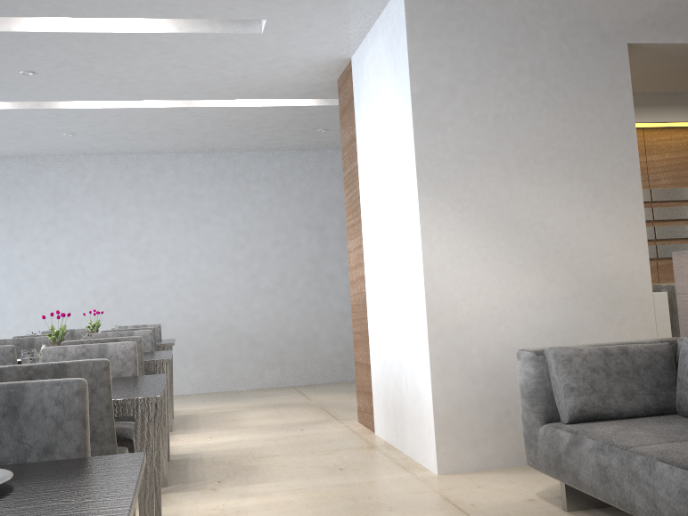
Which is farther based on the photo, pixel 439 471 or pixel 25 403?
pixel 439 471

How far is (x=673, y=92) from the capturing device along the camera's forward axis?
549 cm

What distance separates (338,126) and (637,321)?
12.9ft

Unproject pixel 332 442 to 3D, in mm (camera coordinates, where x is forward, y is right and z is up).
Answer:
(4952, -70, -1139)

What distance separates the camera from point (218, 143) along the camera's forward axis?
789cm

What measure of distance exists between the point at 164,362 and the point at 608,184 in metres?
2.49

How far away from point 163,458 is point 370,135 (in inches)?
88.4

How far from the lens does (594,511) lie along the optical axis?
315 cm

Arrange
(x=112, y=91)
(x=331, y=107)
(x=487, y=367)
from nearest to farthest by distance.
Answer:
(x=487, y=367), (x=112, y=91), (x=331, y=107)

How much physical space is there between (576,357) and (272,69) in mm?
3164

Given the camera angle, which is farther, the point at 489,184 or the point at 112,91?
the point at 112,91

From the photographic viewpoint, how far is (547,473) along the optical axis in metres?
3.21

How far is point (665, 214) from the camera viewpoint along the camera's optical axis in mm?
5666

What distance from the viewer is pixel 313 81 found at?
581 cm

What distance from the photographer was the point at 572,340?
4.09 metres

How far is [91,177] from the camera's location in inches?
317

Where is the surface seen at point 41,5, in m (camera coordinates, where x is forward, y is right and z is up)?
(4.05, -1.59, 1.32)

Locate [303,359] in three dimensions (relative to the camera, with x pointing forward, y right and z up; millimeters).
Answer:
(8367, -428, -1066)

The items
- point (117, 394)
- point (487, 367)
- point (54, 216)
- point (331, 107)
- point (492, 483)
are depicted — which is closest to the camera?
point (117, 394)

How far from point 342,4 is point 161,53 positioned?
134cm

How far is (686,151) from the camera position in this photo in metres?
5.75

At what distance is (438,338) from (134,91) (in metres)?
3.18

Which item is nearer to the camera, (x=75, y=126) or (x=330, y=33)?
(x=330, y=33)
